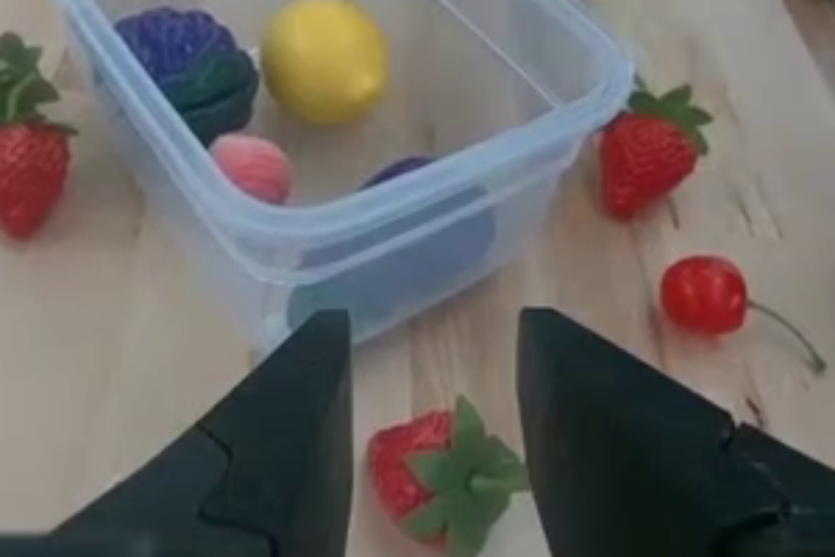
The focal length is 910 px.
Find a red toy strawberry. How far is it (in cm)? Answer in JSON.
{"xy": [449, 474], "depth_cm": 21.2}
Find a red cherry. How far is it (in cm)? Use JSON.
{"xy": [702, 291], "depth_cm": 27.0}
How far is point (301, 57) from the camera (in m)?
0.300
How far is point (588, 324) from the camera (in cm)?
27.9
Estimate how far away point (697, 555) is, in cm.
6.2
